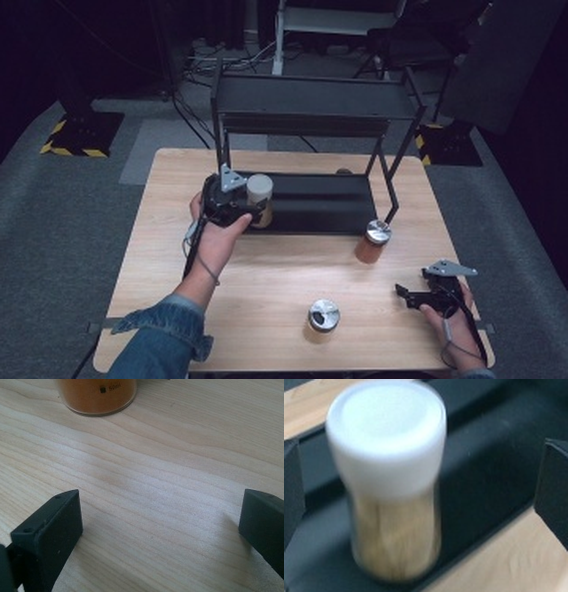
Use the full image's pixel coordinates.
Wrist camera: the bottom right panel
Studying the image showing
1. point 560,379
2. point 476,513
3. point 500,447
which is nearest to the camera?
point 476,513

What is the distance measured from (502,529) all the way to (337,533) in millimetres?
139

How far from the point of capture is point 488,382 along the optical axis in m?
0.404

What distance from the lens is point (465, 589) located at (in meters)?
0.260

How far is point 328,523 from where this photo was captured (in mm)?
281

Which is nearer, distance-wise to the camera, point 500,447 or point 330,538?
point 330,538

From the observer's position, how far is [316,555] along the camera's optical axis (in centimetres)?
26.4

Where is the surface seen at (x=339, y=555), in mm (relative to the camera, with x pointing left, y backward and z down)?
(71, -265, 56)

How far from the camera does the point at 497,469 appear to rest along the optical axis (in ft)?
1.057

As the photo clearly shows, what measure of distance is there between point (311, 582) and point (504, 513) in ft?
0.550

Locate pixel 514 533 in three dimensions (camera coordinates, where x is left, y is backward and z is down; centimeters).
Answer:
(-7.3, -28.8, 4.0)

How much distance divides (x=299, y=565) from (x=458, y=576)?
126 mm

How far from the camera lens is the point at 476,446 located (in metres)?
0.339

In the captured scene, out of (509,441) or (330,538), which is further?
(509,441)

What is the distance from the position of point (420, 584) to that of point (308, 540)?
3.90 inches

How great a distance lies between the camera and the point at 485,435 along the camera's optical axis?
349 millimetres

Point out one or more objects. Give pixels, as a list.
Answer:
- white-capped jar (389, 481)

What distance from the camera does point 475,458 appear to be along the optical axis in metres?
0.329
